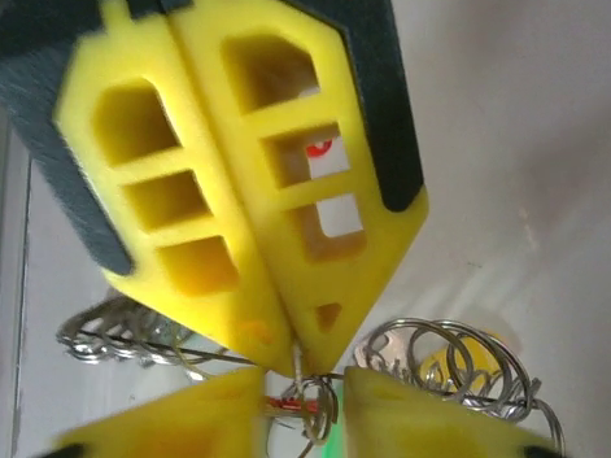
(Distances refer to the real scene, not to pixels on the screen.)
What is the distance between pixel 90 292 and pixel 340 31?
0.228m

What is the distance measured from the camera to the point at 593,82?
0.292 meters

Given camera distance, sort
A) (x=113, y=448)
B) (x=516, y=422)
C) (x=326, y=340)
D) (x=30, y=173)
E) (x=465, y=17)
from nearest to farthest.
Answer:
(x=113, y=448), (x=326, y=340), (x=516, y=422), (x=30, y=173), (x=465, y=17)

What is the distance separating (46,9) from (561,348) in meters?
0.258

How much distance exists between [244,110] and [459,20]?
0.908 ft

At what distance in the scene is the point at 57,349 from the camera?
0.246 m

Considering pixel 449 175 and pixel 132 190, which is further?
pixel 449 175

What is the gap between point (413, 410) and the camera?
7.4 centimetres

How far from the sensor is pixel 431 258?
0.262 metres

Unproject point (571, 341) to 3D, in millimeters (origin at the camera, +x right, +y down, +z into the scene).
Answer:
(129, 55, 251)

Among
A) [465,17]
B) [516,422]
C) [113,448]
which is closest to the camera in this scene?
[113,448]

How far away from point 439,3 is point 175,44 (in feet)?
0.932

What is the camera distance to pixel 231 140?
71mm

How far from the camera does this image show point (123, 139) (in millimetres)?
76

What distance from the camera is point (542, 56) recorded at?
0.296 metres

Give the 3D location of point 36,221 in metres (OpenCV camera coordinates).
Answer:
(-0.141, -0.004, 0.264)

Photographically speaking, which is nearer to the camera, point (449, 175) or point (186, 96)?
point (186, 96)

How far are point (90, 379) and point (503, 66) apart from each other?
279 millimetres

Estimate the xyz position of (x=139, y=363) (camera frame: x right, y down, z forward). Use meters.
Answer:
(-0.079, 0.064, 0.244)

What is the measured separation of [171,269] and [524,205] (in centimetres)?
23.4

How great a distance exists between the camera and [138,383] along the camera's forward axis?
0.794ft

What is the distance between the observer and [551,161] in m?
0.278
